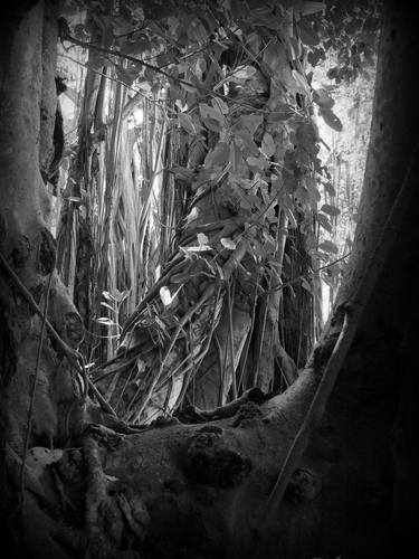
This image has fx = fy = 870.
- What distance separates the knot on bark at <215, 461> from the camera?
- 193.1 centimeters
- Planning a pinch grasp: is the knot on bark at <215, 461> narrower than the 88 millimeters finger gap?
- no
